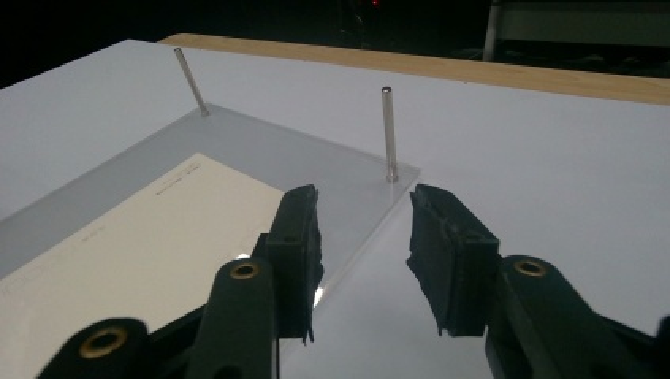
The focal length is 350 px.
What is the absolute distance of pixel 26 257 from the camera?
231mm

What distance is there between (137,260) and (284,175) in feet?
0.377

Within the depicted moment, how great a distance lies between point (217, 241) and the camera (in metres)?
0.223

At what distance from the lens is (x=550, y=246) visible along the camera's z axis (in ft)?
0.630

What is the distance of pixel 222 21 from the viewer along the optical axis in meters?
1.389

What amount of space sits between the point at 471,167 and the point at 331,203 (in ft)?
0.344

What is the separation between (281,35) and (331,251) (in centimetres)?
157.3

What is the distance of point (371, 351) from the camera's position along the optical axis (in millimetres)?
161

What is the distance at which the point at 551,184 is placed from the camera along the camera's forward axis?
8.96 inches

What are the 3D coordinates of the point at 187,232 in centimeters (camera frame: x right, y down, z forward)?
(-9.9, 2.9, 23.2)

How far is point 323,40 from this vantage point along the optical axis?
5.100ft

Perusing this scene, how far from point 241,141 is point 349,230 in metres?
0.148

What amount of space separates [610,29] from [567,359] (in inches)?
69.57

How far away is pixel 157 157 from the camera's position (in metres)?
0.306

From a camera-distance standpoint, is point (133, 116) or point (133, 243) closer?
point (133, 243)

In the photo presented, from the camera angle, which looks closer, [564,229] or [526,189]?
[564,229]

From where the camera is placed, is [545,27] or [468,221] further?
[545,27]

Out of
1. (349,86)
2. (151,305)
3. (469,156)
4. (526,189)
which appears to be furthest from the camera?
(349,86)

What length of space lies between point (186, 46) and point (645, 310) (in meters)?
0.667

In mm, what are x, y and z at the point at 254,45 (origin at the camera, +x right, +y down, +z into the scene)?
(-134, -240, 571)

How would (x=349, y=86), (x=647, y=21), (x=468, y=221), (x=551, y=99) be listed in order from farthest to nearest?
1. (x=647, y=21)
2. (x=349, y=86)
3. (x=551, y=99)
4. (x=468, y=221)

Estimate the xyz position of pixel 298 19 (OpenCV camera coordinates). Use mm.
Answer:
(-160, -748, 1515)

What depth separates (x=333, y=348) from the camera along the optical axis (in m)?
0.164
